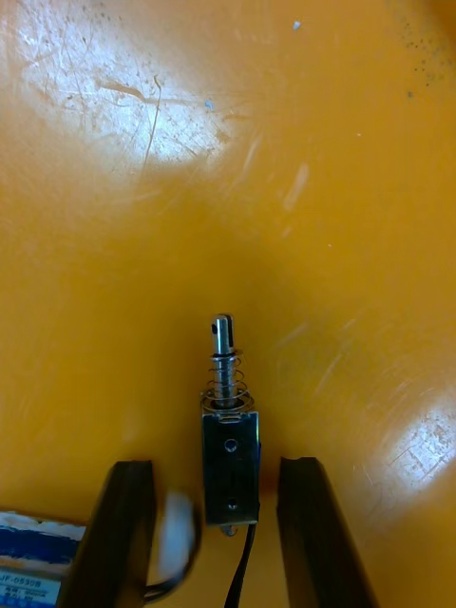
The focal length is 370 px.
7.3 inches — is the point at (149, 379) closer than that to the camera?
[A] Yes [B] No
A
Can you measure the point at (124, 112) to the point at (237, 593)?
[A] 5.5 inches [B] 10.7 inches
A
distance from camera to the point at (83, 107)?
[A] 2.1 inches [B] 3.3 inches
B
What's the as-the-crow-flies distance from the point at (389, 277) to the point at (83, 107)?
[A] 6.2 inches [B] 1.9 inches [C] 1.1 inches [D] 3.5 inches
D
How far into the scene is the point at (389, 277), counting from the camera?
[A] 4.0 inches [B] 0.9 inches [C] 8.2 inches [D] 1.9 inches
A
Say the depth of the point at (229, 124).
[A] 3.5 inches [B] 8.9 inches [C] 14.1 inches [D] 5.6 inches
A
